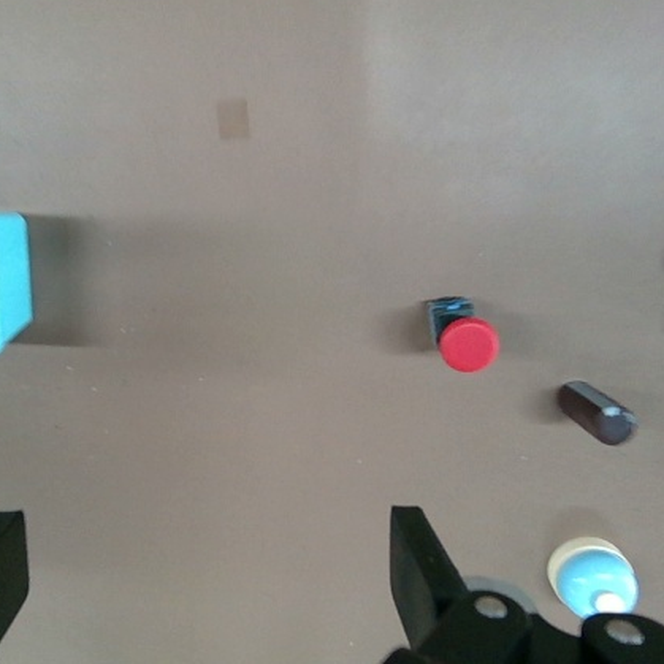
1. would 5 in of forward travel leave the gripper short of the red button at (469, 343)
yes
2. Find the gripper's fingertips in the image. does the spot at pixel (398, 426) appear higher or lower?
higher
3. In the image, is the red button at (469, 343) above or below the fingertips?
above
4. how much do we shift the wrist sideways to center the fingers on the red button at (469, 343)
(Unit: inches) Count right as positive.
6.2
